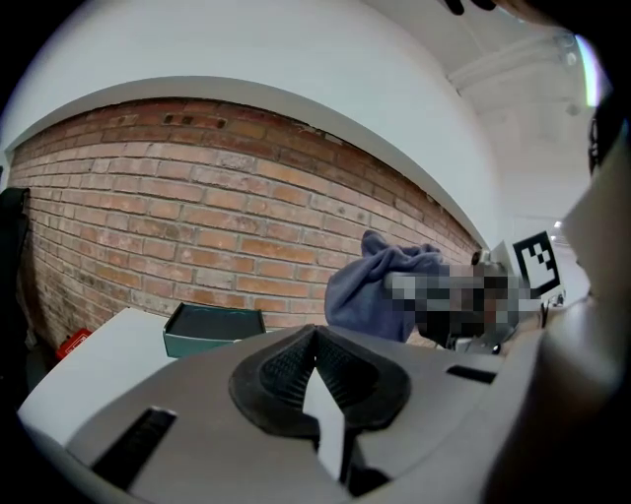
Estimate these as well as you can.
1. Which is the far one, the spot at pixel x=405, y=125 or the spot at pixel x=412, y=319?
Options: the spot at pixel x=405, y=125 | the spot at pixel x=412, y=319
the spot at pixel x=405, y=125
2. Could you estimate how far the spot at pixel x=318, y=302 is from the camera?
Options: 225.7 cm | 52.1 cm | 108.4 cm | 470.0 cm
52.1 cm
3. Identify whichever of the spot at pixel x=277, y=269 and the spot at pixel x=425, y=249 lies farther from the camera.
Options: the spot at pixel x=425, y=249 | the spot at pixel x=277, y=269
the spot at pixel x=277, y=269
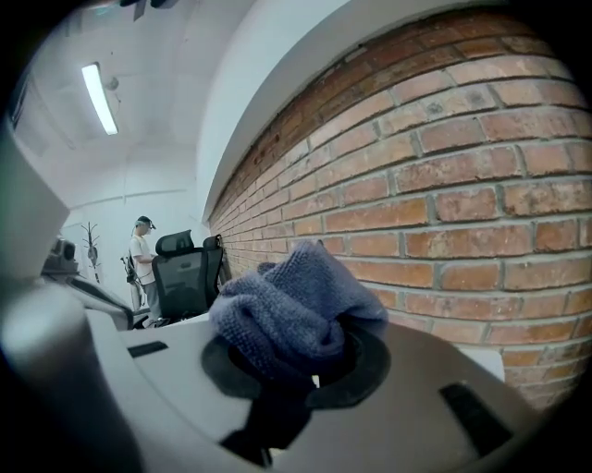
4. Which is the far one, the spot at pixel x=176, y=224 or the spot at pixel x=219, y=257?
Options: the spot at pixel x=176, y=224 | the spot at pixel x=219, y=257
the spot at pixel x=176, y=224
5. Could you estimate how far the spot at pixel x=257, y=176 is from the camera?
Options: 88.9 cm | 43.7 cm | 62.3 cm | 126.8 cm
62.3 cm
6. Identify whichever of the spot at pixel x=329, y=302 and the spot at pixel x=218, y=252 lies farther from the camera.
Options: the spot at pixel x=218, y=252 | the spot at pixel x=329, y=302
the spot at pixel x=218, y=252
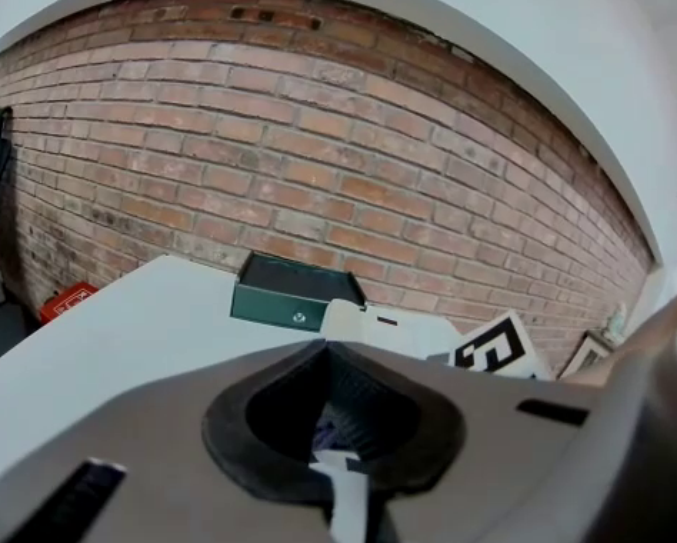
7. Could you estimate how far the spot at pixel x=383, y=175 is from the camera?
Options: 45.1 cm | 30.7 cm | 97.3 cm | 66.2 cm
45.1 cm
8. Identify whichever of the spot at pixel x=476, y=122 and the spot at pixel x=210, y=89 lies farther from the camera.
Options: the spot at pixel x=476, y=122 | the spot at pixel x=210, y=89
the spot at pixel x=476, y=122
